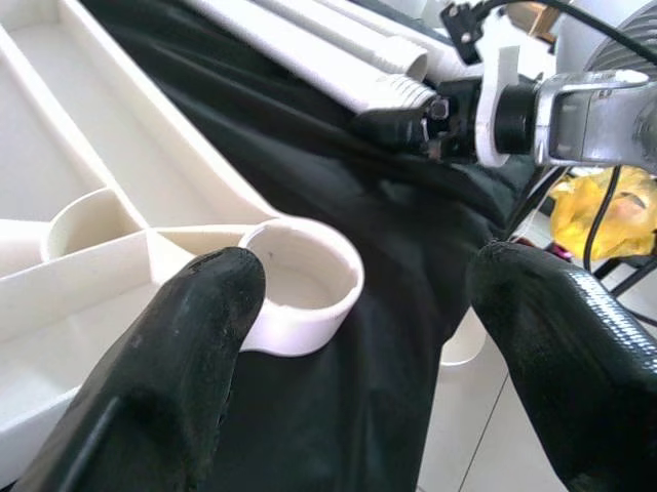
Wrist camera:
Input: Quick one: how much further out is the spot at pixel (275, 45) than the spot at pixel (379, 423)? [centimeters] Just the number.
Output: 17.4
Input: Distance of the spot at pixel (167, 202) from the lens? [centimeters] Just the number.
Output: 20.3
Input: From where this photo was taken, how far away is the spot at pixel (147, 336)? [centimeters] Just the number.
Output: 6.2
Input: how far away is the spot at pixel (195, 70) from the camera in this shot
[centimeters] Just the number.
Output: 27.8
